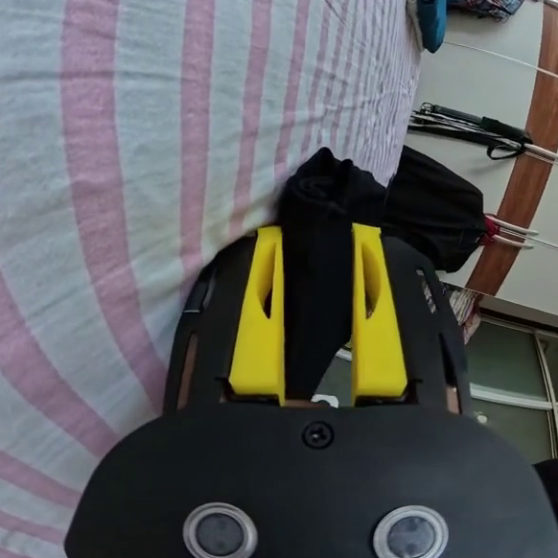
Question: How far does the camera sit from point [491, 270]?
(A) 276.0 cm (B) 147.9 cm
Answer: B

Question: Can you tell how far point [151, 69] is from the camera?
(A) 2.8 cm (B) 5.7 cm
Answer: B

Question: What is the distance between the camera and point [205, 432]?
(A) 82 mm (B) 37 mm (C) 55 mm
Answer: C

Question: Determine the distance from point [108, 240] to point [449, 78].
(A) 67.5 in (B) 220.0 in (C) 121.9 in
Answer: A

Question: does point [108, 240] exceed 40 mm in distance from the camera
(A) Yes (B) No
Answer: A

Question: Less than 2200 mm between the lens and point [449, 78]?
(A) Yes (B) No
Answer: A

